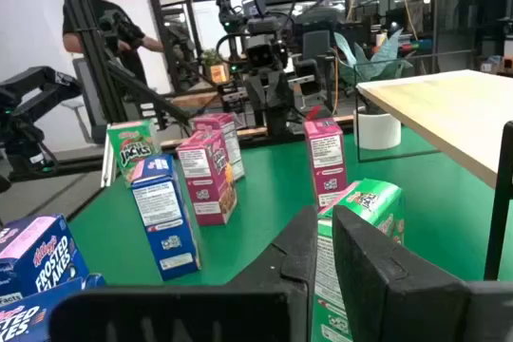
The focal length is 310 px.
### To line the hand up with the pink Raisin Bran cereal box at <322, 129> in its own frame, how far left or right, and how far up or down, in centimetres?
1.5 centimetres right; 3.5 centimetres down

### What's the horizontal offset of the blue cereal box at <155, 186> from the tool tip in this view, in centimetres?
15.4 centimetres left

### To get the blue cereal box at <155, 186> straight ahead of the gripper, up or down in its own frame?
down

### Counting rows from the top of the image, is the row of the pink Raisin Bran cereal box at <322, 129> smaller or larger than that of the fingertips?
smaller

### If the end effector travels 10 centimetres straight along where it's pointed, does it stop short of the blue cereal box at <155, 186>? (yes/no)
yes

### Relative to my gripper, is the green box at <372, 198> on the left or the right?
right

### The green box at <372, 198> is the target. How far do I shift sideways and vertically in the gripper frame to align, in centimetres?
3.9 centimetres right; 3.9 centimetres down

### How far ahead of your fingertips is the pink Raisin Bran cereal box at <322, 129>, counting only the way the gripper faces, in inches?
11.4 inches

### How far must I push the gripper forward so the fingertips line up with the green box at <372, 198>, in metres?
0.102 metres

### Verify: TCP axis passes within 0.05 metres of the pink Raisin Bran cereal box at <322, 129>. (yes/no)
yes

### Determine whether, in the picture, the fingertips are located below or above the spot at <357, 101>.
below

